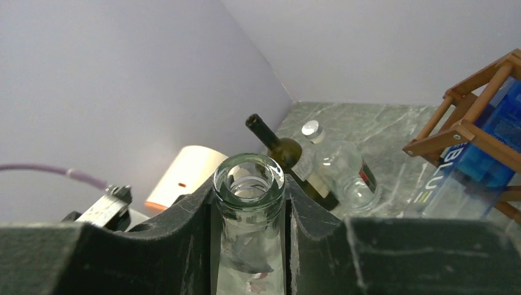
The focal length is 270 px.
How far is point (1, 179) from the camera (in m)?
0.559
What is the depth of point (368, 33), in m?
0.579
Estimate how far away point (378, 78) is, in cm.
66.6
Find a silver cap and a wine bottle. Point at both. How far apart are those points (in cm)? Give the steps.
Silver cap: pixel (311, 128), depth ≈ 45.5 cm
Wine bottle: pixel (284, 149), depth ≈ 51.0 cm
Difference in the image plane ≈ 5.5 cm
Depth difference = 51.0 − 45.5 = 5.5 cm
Distance = √(difference in the image plane² + depth difference²) = √(5.5² + 5.5²) = 7.8 cm
